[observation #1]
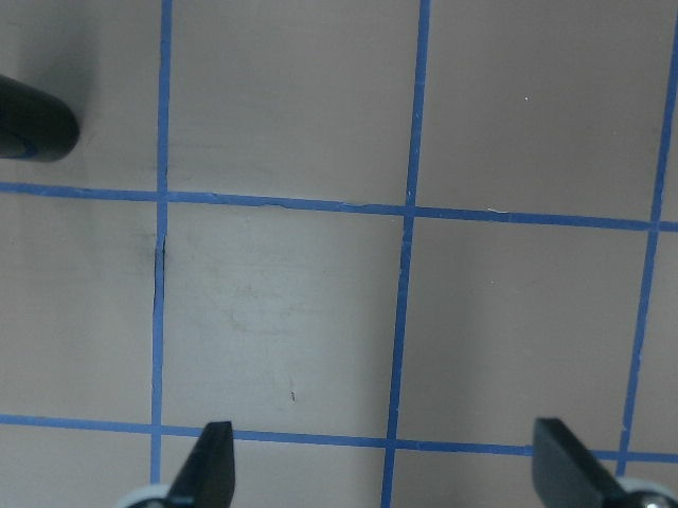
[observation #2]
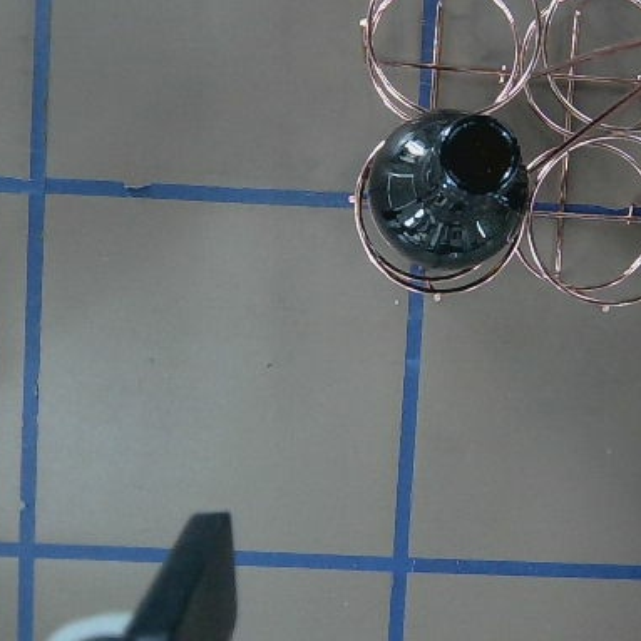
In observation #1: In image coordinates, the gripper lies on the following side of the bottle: right.
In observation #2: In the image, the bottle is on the right.
